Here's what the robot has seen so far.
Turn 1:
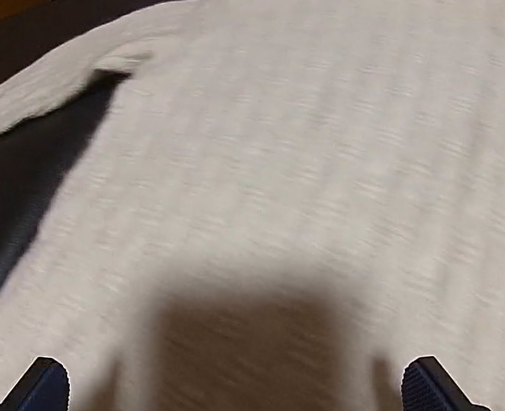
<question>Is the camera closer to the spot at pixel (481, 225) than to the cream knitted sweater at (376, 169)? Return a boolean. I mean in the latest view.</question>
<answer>True</answer>
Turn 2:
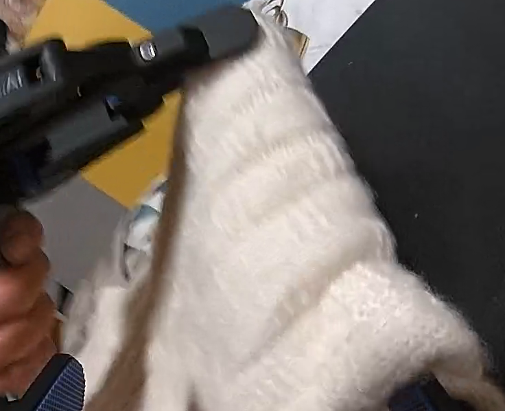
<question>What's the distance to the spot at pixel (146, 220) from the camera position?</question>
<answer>82.1 centimeters</answer>
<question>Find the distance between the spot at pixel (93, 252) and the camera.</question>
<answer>106.4 centimeters</answer>
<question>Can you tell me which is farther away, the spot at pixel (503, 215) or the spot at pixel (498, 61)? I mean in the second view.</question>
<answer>The spot at pixel (498, 61)</answer>
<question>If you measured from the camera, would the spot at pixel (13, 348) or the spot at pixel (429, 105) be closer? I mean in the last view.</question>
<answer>The spot at pixel (13, 348)</answer>
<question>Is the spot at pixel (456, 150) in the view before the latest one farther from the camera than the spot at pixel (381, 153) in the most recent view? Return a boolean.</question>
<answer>True</answer>
